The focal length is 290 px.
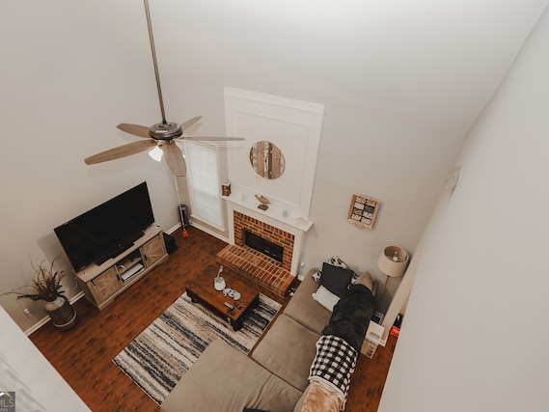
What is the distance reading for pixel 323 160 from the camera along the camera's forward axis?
155 inches

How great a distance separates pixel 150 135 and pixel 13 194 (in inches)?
112

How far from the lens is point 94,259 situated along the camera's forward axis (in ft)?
14.2

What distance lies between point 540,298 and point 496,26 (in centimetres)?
205

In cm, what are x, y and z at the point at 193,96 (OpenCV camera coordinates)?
(-127, -172, 451)

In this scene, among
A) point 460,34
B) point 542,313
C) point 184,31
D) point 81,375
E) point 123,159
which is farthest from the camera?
point 123,159

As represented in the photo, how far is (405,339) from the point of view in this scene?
171 cm

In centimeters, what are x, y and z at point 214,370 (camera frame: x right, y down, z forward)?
(-71, 193, 340)

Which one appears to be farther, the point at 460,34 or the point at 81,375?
the point at 81,375

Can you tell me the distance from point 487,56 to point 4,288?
5.69 m

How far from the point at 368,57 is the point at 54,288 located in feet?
15.7

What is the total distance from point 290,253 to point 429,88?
318 centimetres

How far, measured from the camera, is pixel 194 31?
9.76ft

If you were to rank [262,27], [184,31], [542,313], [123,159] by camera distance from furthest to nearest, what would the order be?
[123,159] > [184,31] > [262,27] > [542,313]

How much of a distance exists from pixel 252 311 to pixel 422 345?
3.80m

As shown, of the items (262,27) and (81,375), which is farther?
(81,375)

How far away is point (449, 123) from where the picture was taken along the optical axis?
295cm

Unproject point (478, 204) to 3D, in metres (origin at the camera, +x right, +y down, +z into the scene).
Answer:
(0.83, -0.01, 1.24)

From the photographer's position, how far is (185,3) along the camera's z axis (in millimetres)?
2562

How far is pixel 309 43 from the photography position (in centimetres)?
253

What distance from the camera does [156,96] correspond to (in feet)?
15.9

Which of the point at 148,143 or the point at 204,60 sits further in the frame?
the point at 204,60

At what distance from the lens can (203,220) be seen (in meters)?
5.99
